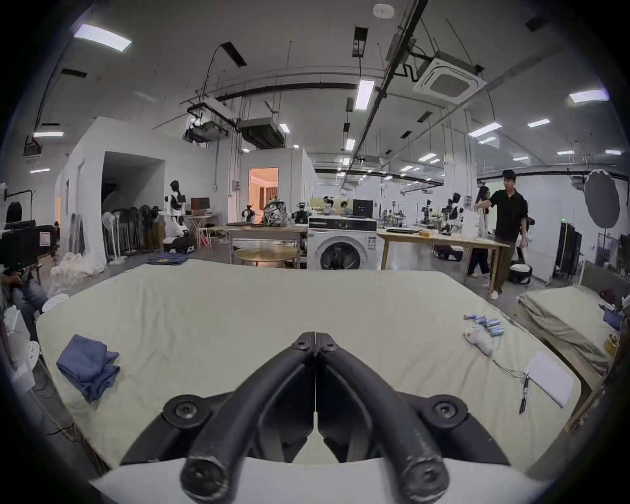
nearer the camera? the spot at pixel (x=243, y=270) or the spot at pixel (x=282, y=222)
Reply in plain English. Answer: It's the spot at pixel (x=243, y=270).
What distance is there between the spot at pixel (x=308, y=321) and the spot at pixel (x=277, y=218)? Reply in plain English. Answer: They're about 1.35 metres apart.
The spot at pixel (x=277, y=218) is how far from the camera? Reply in plain English. Answer: 1.77 metres or so.
Would the spot at pixel (x=229, y=200) be more than 4 metres from the camera in this shot? Return a boolean. Answer: True
How far does the camera sit from the spot at pixel (x=279, y=121)? Reply in plain English. Answer: Approximately 7.17 metres.
Let me know the depth of the spot at pixel (x=308, y=321). Reply in plain English. Answer: The depth is 0.59 metres.
What's the camera's distance to the spot at pixel (x=215, y=102)? Reply in plain English. Answer: Around 2.88 metres.
Could you tell me how far apart the spot at pixel (x=282, y=222) and the spot at pixel (x=279, y=121) really are? Reply in plain English. Answer: I'd say 8.01 metres.
